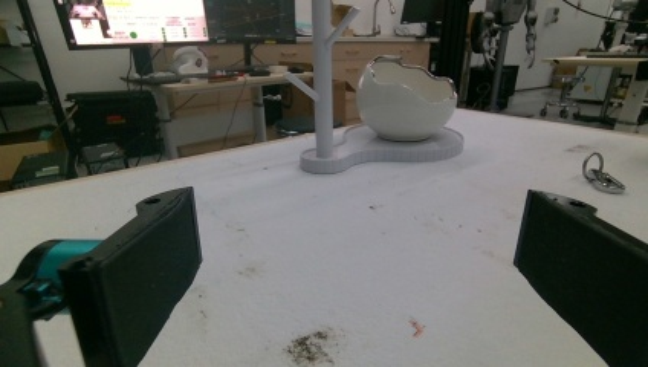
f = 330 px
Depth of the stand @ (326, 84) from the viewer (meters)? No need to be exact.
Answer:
~0.36m
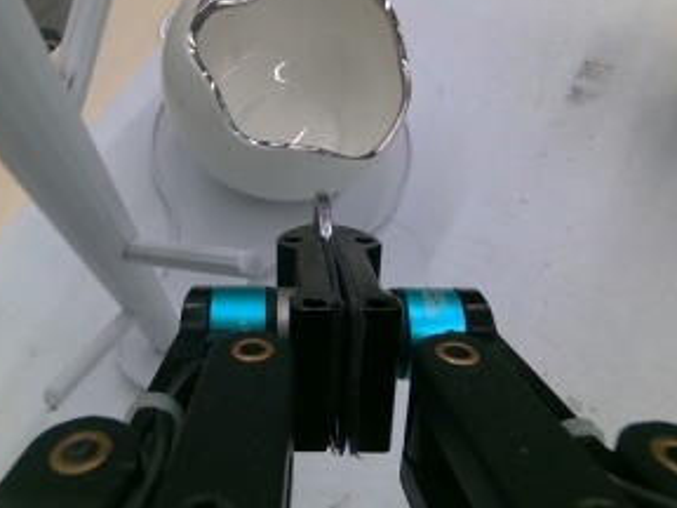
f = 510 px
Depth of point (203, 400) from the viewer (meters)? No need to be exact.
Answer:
~0.06m
